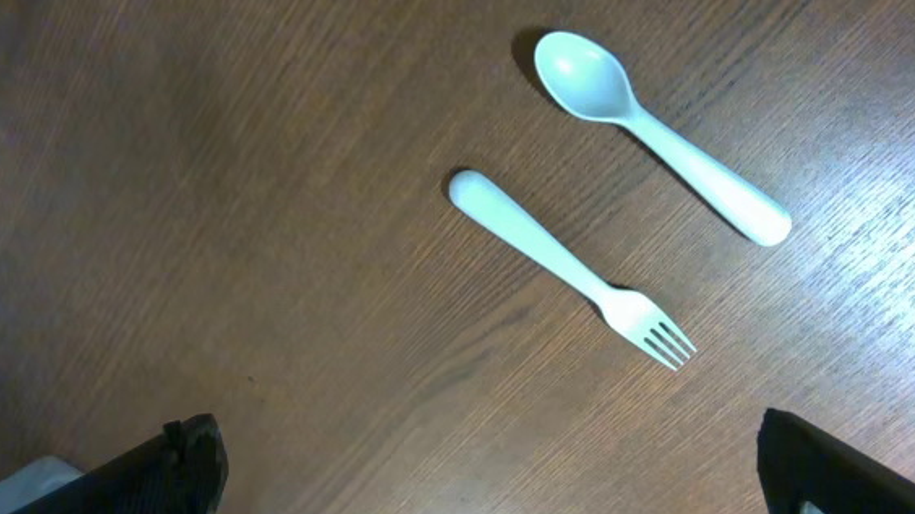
Q: Suppose you drive the end effector forward by 40 centimetres. Would you still come up short of the white fork at pixel column 631, row 312?
A: no
Q: fingertips to the white spoon at pixel column 581, row 72 under 10 centimetres?
A: no
Q: left/right distance from the fingertips to the white fork at pixel column 631, row 312
Use a full sentence.
A: The side-to-side move that centers the gripper on the white fork at pixel column 631, row 312 is 8.5 centimetres right.
